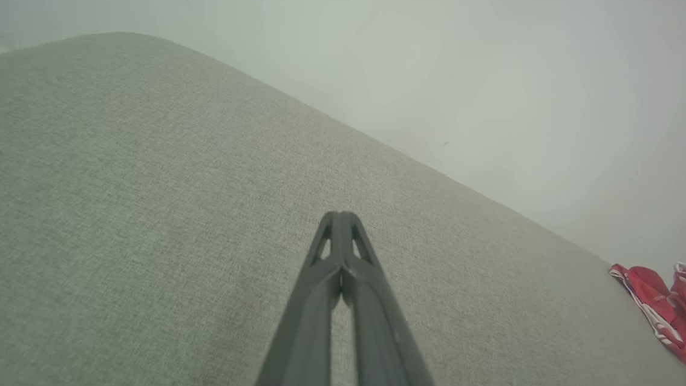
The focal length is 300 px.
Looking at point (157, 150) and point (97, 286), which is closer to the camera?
point (97, 286)

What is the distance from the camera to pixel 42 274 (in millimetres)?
130

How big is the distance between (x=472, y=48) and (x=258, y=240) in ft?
1.848

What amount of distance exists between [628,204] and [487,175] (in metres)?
0.374

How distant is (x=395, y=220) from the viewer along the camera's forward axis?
0.958 feet

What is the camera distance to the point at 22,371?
10.1cm

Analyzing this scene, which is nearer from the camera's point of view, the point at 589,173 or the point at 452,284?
the point at 452,284

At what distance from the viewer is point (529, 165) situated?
2.238 ft

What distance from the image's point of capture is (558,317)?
0.303 metres

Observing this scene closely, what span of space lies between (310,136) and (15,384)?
30.4 centimetres

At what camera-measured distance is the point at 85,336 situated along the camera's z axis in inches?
4.77

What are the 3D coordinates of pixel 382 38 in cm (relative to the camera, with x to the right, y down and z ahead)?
(7.3, -29.1, 56.6)

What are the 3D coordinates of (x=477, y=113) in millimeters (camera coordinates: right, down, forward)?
(281, -166, 629)

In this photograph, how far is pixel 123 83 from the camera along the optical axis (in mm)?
275

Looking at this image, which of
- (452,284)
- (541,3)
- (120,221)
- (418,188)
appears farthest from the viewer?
(541,3)

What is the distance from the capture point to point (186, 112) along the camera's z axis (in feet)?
0.909

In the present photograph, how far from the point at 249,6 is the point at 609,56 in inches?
26.83

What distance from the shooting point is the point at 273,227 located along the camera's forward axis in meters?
0.217

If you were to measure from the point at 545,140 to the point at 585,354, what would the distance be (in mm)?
502

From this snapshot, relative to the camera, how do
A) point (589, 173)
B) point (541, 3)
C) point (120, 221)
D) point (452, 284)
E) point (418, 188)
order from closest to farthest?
point (120, 221), point (452, 284), point (418, 188), point (541, 3), point (589, 173)

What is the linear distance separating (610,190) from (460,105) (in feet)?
1.448

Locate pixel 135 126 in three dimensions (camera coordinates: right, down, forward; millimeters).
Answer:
(-172, -56, 233)

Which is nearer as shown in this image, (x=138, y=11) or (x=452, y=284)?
(x=452, y=284)
